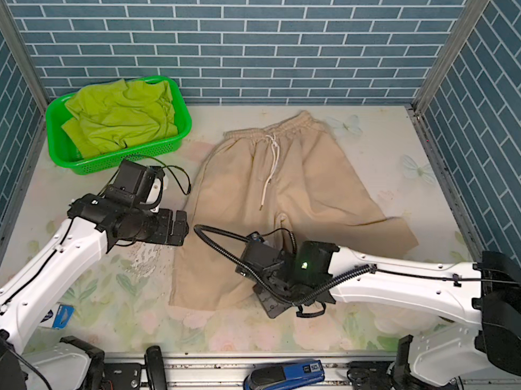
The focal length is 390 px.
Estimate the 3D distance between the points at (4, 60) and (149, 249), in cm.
65.2
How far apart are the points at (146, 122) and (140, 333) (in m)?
0.553
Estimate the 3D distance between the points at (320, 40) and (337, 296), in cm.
75.2
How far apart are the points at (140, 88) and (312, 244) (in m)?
0.768
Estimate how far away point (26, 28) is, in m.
1.075
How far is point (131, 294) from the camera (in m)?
0.870
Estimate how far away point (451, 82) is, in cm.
113.2
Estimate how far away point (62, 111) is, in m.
1.114
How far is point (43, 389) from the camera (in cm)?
54.3
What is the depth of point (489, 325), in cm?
41.3
